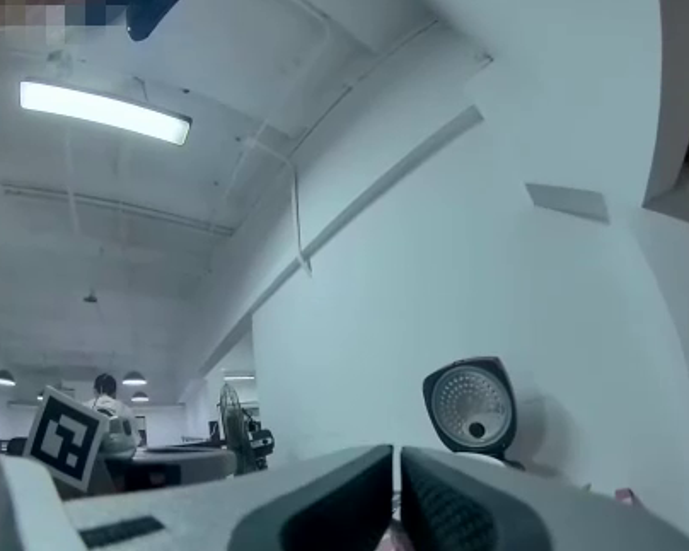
<question>How far from the camera would you say the spot at (x=309, y=304) is?
1: 0.8 feet
2: 2.8 feet
3: 1.5 feet
4: 5.2 feet</question>
<answer>4</answer>
<question>Please compute the straight-line distance between the spot at (x=304, y=145) and the spot at (x=413, y=498).
1: 27.1 feet
2: 51.6 feet
3: 7.5 feet
4: 14.2 feet</question>
<answer>3</answer>
<question>How much more depth does the spot at (x=186, y=326) have than the spot at (x=602, y=435)?
1: 25.5 feet
2: 13.3 feet
3: 6.9 feet</question>
<answer>2</answer>
<question>What's the range from the camera to the spot at (x=304, y=145)?
1: 6.7 feet
2: 9.8 feet</question>
<answer>1</answer>
<question>Need to know the nearer one: the spot at (x=413, y=498) or the spot at (x=270, y=156).
1: the spot at (x=270, y=156)
2: the spot at (x=413, y=498)</question>
<answer>2</answer>
<question>Tell me the distance from the camera to the spot at (x=633, y=321).
1: 1.3 feet
2: 2.6 feet
3: 1.8 feet
4: 3.7 feet</question>
<answer>1</answer>
